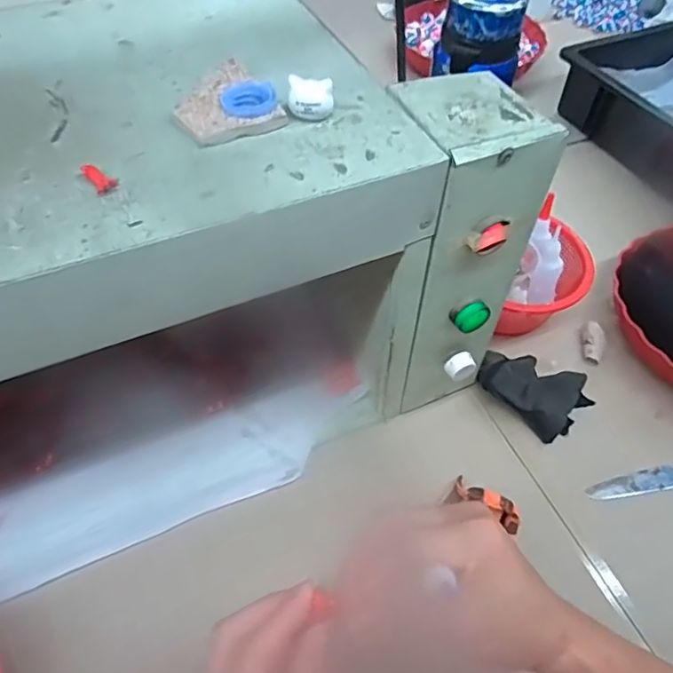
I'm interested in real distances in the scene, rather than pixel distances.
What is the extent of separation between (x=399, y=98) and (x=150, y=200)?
16.5cm

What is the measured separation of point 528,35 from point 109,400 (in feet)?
2.909

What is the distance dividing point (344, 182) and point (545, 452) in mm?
345

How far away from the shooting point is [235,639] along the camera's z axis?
26.2 centimetres

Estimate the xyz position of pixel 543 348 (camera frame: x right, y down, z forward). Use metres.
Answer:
(0.220, 0.013, 0.578)

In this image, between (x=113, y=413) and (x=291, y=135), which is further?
(x=113, y=413)

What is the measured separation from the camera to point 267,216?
27.7 centimetres

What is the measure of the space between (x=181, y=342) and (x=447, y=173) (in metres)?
0.298

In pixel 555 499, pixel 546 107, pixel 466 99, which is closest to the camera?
pixel 466 99

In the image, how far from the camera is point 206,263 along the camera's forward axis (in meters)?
0.284

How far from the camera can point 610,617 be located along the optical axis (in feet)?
1.399

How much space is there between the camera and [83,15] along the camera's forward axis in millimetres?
394

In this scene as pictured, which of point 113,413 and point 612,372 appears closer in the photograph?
point 113,413

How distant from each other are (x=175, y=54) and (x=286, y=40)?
2.94 inches

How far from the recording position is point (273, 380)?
508mm

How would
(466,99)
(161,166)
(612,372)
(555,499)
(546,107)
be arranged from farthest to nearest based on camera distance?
(546,107)
(612,372)
(555,499)
(466,99)
(161,166)

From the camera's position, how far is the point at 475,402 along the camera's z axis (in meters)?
0.516

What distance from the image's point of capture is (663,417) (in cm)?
53.8

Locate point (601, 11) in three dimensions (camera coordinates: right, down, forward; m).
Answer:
(0.490, -0.601, 1.007)

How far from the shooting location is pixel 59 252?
251 mm

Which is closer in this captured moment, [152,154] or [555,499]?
[152,154]

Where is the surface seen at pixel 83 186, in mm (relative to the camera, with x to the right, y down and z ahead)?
(-128, -76, 276)

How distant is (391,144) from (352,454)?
28.7 cm
